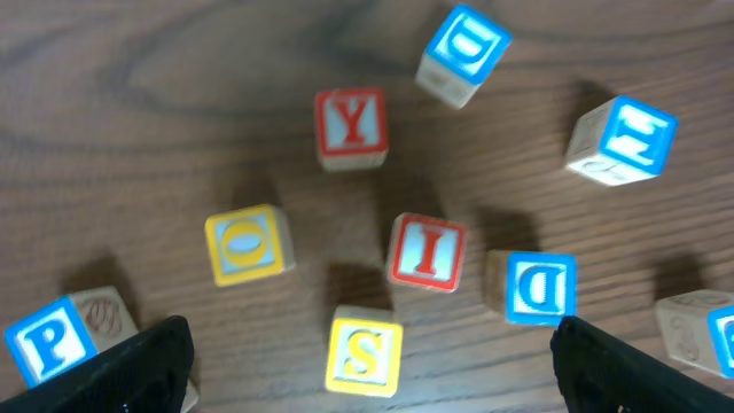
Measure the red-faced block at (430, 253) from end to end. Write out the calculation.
Physical size ≈ 3.2 cm
Endpoints: (390, 246), (463, 259)
Size in pixels = √((463 − 390)² + (259 − 246)²) = 74 px
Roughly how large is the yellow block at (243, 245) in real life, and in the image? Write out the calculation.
Physical size ≈ 3.1 cm
Endpoints: (208, 252), (280, 238)
Size in pixels = √((280 − 208)² + (252 − 238)²) = 73 px
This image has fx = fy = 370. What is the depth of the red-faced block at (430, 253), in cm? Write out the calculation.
Depth = focal length × physical size / size in pixels = 370 × 3.2 / 74 = 16.0 cm
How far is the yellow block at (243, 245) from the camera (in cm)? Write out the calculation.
Depth = focal length × physical size / size in pixels = 370 × 3.1 / 73 = 15.7 cm
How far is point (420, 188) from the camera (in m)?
0.194
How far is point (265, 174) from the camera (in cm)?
19.3
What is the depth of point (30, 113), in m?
0.193
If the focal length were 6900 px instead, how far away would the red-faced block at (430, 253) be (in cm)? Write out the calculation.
Depth = focal length × physical size / size in pixels = 6900 × 3.2 / 74 = 298.4 cm
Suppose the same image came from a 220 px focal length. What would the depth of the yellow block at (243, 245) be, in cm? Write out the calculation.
Depth = focal length × physical size / size in pixels = 220 × 3.1 / 73 = 9.3 cm
